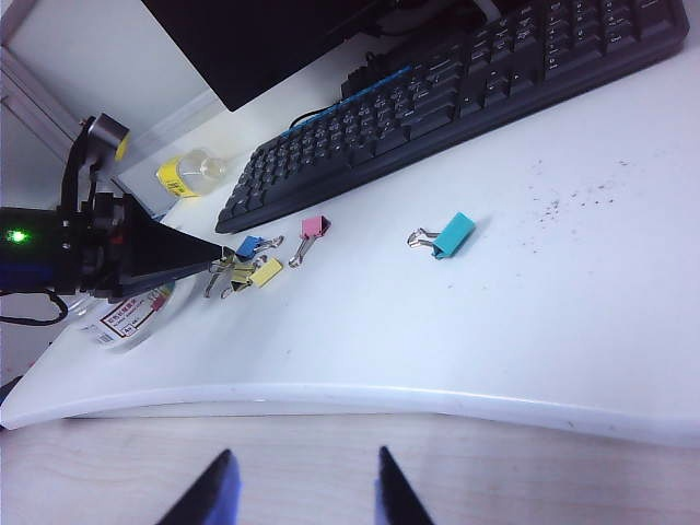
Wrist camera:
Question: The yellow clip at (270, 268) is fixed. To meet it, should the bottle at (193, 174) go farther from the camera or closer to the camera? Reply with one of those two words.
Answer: closer

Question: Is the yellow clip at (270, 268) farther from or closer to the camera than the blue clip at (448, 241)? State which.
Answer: farther

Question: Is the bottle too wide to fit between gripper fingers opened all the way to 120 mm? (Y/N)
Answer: N

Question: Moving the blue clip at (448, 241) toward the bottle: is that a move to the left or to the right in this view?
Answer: left

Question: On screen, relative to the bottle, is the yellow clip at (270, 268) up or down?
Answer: down

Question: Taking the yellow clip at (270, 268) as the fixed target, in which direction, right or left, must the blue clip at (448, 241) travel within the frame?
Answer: left

